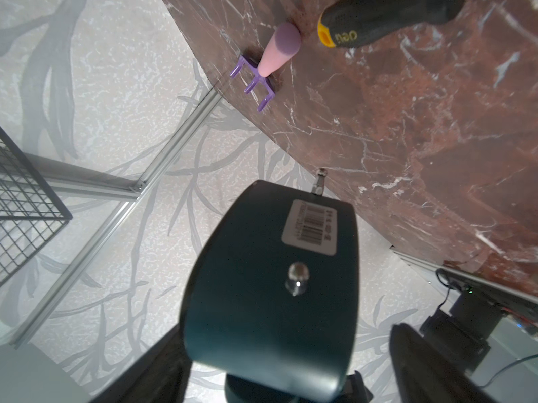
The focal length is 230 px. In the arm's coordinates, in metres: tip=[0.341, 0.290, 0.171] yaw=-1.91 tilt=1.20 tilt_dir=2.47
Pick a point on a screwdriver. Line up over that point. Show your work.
Screwdriver: pixel (354, 23)
Going straight down, the gripper lands at: (531, 16)
Error right in the image ≈ -0.066 m
Error up in the image ≈ -0.033 m
Image right, in the arm's axes = (cos(yaw), sin(yaw)) = (cos(-1.91), sin(-1.91)) = (-0.333, -0.943)
Image up, in the arm's axes = (-sin(yaw), cos(yaw)) = (0.943, -0.333)
Move = error right * image right + error up * image up = -0.066 * (-0.333, -0.943) + (-0.033) * (0.943, -0.333) = (-0.009, 0.073) m
New position = tip + move = (0.341, 0.290) + (-0.009, 0.073) = (0.332, 0.363) m
Length of the move = sqrt((-0.009)^2 + 0.073^2) = 0.074 m
Already lined up (within 0.02 m)? 0.074 >= 0.02, so no
